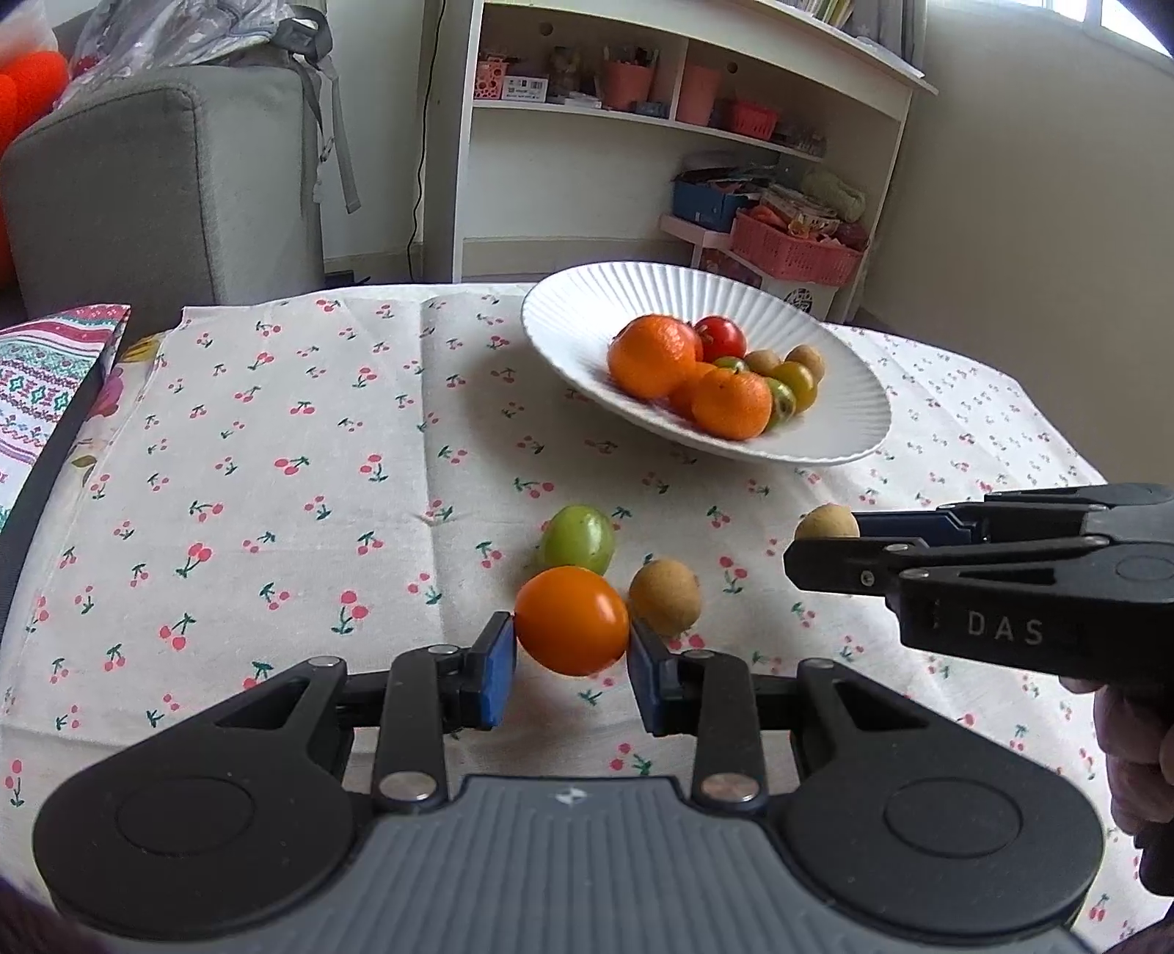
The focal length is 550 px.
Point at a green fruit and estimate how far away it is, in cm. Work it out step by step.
Position in the image: (577, 538)
Opposite edges: (542, 535), (614, 542)
Size in the image = √((614 − 542)² + (542 − 535)²) = 72 px
Actual size ≈ 2.7 cm
Depth = focal length × actual size ÷ size in the image = 550 × 2.7 ÷ 72 = 20.6 cm
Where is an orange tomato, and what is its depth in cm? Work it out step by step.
Position in the image: (569, 617)
Opposite edges: (571, 566), (571, 675)
Size in the image = 675 − 566 = 109 px
Actual size ≈ 3.0 cm
Depth = focal length × actual size ÷ size in the image = 550 × 3.0 ÷ 109 = 15.1 cm
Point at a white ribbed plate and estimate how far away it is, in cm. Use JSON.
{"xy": [577, 310], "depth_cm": 30.5}
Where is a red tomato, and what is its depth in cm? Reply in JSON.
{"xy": [723, 339], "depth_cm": 29.6}
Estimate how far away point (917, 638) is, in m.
0.109
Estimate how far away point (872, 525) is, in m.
0.181
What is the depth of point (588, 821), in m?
0.055
